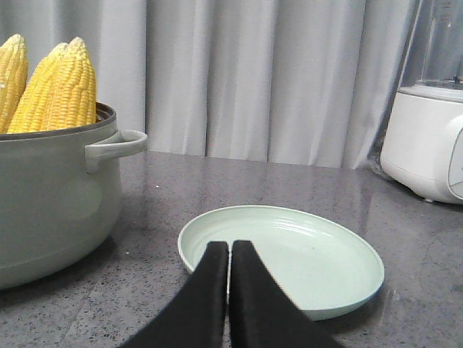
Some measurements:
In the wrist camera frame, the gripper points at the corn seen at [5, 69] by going up.
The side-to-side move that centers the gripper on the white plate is 9.8 cm right.
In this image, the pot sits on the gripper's left.
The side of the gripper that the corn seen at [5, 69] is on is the left.
